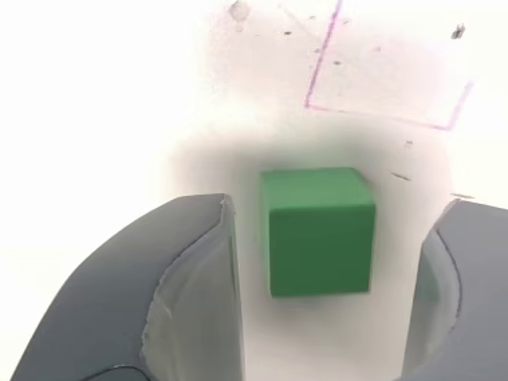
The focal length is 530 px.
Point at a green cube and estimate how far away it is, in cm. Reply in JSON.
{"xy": [318, 212], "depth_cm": 19.2}
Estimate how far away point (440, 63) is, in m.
0.21
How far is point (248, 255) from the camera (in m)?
0.25
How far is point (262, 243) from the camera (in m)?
0.24
